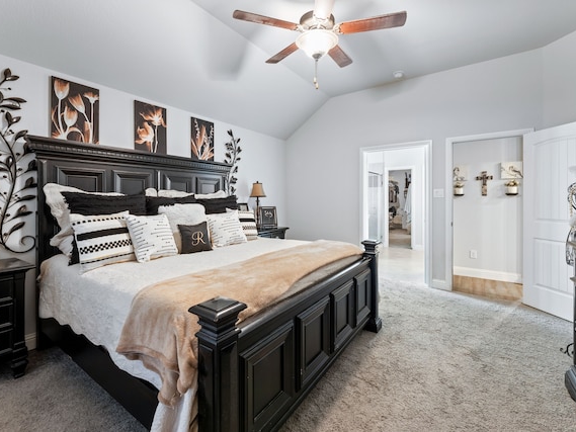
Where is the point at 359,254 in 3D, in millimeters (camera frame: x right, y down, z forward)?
(644, 344, 2555)

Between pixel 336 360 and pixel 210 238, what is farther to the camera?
pixel 210 238

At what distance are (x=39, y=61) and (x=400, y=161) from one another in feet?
21.8

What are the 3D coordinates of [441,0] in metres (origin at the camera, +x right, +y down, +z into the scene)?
(1.30, -1.82, 2.41)

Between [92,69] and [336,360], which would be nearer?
[336,360]

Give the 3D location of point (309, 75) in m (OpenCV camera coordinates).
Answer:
(0.30, -1.93, 3.95)

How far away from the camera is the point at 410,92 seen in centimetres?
401

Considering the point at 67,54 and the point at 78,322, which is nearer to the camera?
the point at 78,322

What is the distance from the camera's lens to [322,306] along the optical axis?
5.86 ft

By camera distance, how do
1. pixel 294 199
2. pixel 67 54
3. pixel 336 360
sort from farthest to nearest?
pixel 294 199
pixel 67 54
pixel 336 360

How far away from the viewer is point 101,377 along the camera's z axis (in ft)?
5.63

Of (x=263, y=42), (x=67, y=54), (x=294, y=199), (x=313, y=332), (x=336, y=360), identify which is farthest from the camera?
(x=294, y=199)

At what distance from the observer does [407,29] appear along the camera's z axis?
9.39 ft

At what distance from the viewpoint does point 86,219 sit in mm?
2058

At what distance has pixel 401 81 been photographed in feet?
13.3

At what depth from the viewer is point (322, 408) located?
1658 mm

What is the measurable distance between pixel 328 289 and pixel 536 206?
2.78 m

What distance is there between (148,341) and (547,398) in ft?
7.47

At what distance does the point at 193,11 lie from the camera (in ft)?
8.42

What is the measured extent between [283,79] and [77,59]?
2.28 meters

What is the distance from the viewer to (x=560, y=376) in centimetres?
190

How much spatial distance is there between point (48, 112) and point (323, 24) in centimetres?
238

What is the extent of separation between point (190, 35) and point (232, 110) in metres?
1.27
